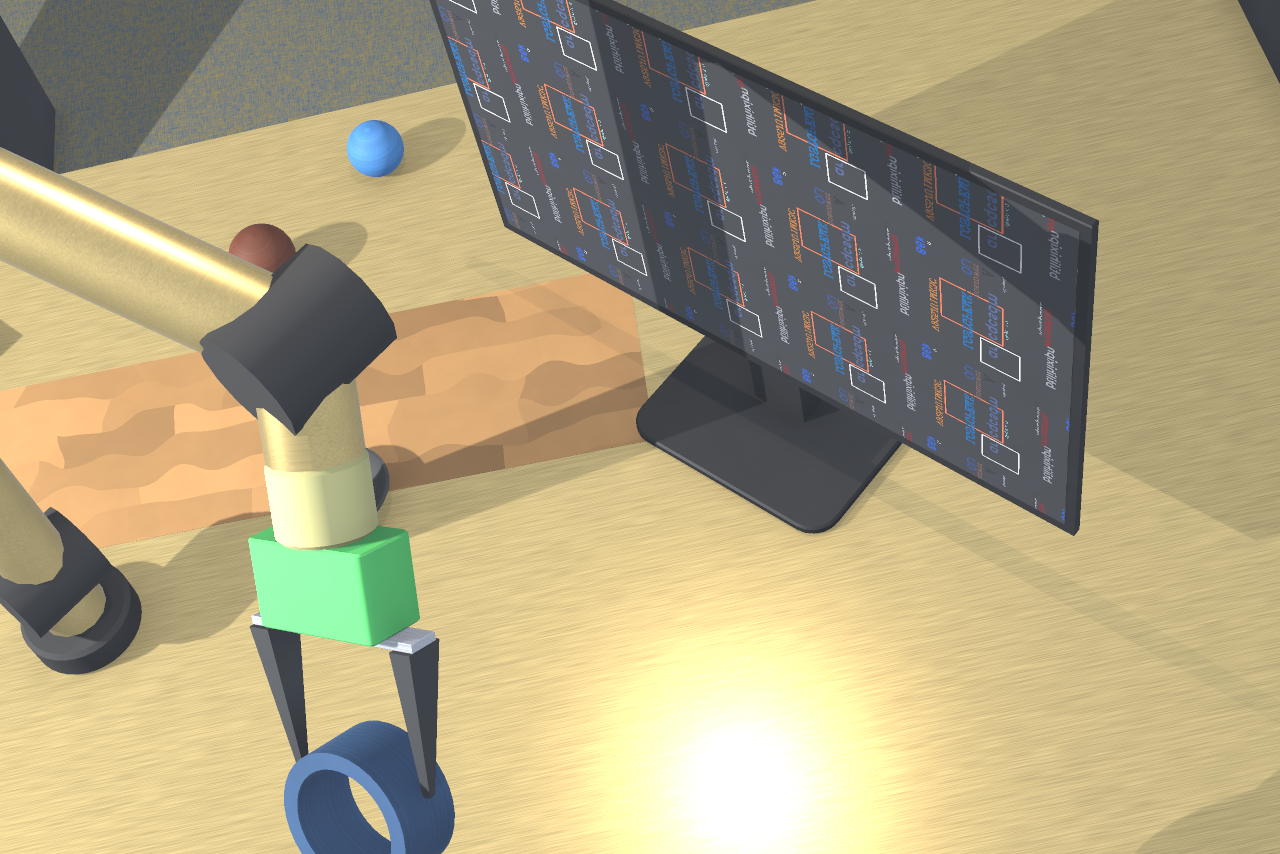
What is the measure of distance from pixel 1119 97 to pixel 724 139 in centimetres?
62.6

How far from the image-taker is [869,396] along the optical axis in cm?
156.2

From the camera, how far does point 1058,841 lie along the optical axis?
1.46 meters

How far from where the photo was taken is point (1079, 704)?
152.0cm

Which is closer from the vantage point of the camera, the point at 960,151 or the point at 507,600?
the point at 507,600

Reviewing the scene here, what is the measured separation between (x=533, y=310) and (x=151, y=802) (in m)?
0.58

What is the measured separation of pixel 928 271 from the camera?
1.36m

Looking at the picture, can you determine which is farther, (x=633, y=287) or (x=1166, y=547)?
(x=633, y=287)

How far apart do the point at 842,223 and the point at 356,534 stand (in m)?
0.47

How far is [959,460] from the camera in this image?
154.1 centimetres

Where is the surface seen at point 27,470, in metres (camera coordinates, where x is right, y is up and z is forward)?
(-0.589, -0.042, 1.823)

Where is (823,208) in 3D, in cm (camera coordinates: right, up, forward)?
(13.5, 16.0, 139.3)

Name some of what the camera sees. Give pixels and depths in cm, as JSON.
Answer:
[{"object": "ball", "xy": [375, 148], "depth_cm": 192.5}]

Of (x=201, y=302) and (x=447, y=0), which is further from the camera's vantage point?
(x=447, y=0)

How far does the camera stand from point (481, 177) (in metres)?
1.95

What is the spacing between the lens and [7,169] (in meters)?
1.08

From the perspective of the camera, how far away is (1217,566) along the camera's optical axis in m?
1.57

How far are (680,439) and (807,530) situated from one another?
15.1cm
